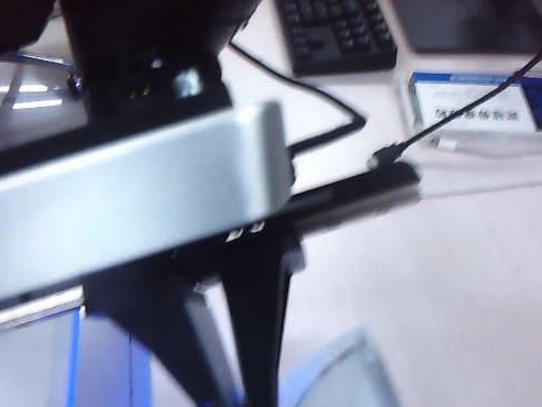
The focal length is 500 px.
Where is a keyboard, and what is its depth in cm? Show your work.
Location: (333, 23)
Edge pixels: (283, 28), (378, 4)
Size in pixels = √((378 − 283)² + (28 − 4)²) = 98 px
True size ≈ 13.6 cm
Depth = focal length × true size / size in pixels = 500 × 13.6 / 98 = 69.4 cm
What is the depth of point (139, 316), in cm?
16.1
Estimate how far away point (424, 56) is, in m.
0.676
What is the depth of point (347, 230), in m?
0.519
